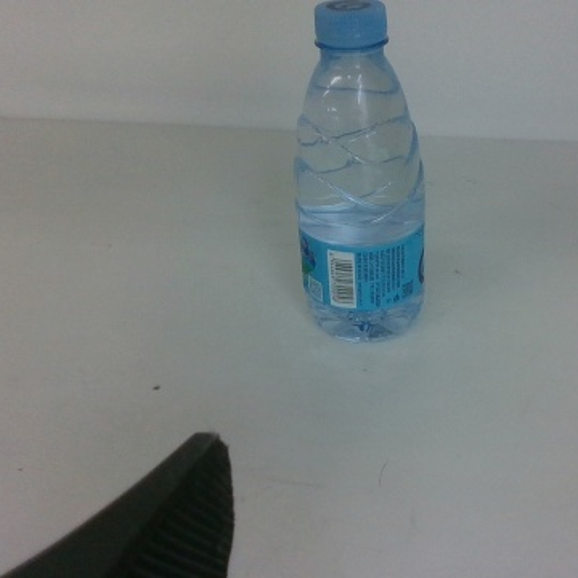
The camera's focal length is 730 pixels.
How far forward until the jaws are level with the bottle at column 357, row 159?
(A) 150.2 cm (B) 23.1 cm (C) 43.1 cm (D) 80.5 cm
B
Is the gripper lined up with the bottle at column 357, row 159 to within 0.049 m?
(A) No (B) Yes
B
